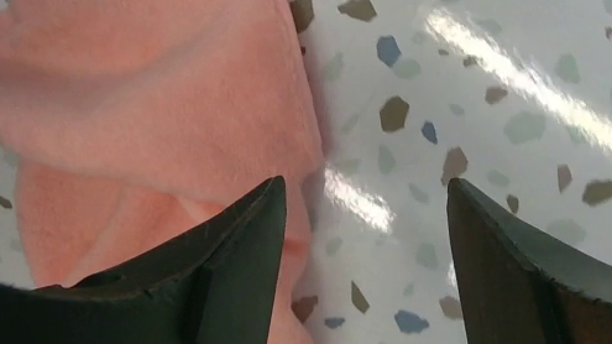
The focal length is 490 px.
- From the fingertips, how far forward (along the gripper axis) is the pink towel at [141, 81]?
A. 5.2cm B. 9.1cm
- B
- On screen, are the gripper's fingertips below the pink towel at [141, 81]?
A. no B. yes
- B
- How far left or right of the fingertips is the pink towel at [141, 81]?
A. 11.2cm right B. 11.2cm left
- B
